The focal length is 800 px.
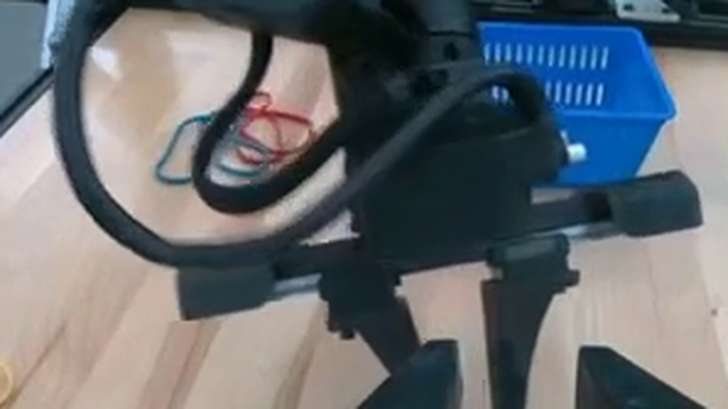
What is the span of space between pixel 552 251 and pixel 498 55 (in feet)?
0.906

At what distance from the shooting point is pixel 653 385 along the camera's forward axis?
0.087m

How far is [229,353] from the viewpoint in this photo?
363mm

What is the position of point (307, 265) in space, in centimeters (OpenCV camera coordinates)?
(-1.9, 2.2, 28.2)

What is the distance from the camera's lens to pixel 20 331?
380 millimetres

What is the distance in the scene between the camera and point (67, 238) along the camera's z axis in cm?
43.4

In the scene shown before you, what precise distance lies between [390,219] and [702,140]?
12.86 inches

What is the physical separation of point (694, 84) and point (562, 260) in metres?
0.352

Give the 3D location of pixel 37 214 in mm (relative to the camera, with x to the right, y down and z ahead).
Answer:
(-176, 6, 452)

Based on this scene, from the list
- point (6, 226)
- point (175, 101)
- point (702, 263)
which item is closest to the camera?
point (702, 263)

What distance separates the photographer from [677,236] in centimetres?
42.0

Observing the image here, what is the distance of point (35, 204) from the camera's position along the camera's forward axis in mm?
458

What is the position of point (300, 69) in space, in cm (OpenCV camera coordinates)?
(-4.4, -9.6, 58.1)

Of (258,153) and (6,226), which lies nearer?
(6,226)

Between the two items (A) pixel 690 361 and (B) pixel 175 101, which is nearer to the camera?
(A) pixel 690 361

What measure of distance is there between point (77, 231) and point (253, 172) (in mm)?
101

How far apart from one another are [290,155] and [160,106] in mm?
108

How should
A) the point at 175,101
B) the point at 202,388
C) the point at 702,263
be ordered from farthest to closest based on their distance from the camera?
the point at 175,101 → the point at 702,263 → the point at 202,388

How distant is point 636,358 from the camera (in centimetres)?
35.1

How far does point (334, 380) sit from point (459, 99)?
162 millimetres

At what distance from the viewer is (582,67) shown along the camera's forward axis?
512 millimetres

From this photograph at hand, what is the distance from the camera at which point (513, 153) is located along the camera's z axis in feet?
0.763

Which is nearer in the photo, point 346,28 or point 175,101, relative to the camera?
point 346,28
